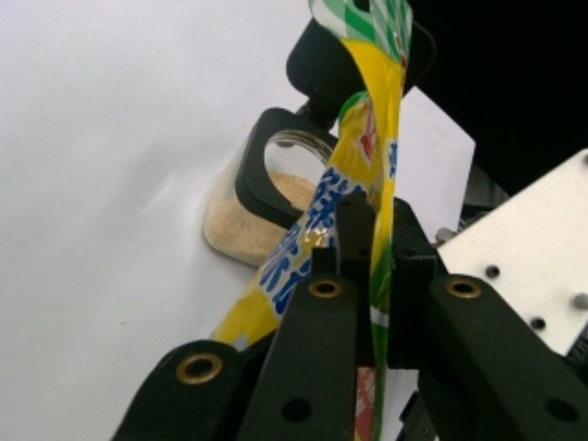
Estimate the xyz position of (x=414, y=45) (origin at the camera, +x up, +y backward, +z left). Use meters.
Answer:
(0.101, -0.222, -0.069)

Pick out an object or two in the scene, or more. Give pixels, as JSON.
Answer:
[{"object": "thin pouch", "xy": [372, 138]}, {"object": "jar", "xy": [252, 221]}]

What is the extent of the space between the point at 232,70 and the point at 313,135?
5.69 inches

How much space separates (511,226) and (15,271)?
24.4cm

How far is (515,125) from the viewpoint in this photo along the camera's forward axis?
1090 mm

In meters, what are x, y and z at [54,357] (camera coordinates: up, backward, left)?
(-0.071, -0.217, 0.124)

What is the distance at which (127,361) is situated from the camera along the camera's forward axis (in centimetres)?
23.1

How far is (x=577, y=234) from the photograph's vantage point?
0.13 meters

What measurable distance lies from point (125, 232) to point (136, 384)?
92 millimetres

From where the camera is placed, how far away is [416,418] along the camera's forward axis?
0.569ft

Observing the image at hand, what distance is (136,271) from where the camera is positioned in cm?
25.4

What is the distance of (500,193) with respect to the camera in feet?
5.10

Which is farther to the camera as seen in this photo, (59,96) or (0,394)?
(59,96)

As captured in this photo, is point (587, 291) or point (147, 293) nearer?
point (587, 291)

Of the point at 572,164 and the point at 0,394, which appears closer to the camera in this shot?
the point at 572,164

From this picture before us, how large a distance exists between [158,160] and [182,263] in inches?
3.05

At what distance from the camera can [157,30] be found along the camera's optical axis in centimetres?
33.8

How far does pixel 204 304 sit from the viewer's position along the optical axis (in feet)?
0.87
